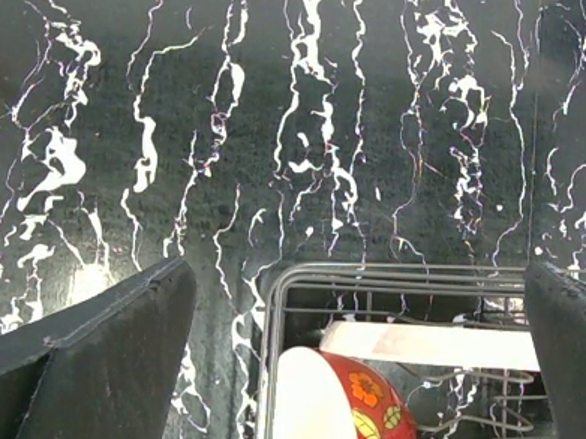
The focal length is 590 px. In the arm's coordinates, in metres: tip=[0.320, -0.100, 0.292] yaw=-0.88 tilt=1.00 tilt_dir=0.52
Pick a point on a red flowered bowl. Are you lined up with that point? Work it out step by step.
Red flowered bowl: at (364, 438)
Going straight down, the gripper lands at: (261, 265)
Offset right in the picture ≈ 0.043 m
Offset up in the picture ≈ -0.086 m
Picture right, in the arm's axes = (cos(yaw), sin(yaw)) = (cos(-0.88), sin(-0.88)) = (0.637, -0.771)
Picture up, in the arm's axes = (-sin(yaw), cos(yaw)) = (0.771, 0.637)
Move = offset right × picture right + offset up × picture up = 0.043 × (0.637, -0.771) + (-0.086) × (0.771, 0.637) = (-0.039, -0.088) m
Goal = tip + move = (0.320, -0.100) + (-0.039, -0.088) = (0.281, -0.188) m
Length of the move = √((-0.039)² + (-0.088)²) = 0.096 m
Lined up (within 0.02 m)? 0.096 ≥ 0.02, so no
